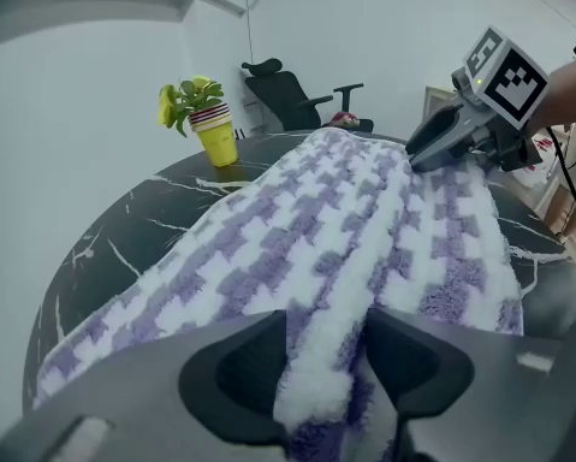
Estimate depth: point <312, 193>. 19.6 centimetres
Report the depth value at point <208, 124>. 26.2 centimetres
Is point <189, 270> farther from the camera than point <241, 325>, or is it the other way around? point <189, 270>
